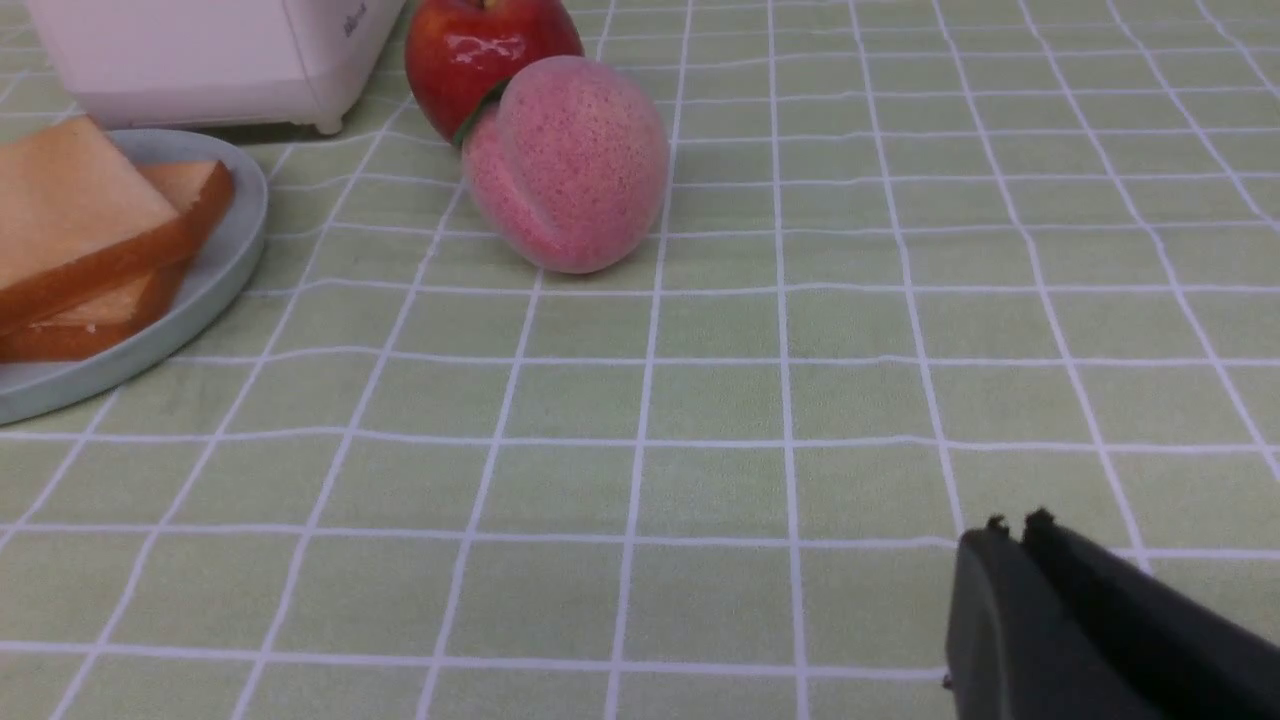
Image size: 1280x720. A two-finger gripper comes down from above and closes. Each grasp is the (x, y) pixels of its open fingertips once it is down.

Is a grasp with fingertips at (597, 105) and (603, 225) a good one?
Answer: Yes

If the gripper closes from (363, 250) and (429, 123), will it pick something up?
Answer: No

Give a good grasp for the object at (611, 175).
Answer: [[442, 156], [679, 141]]

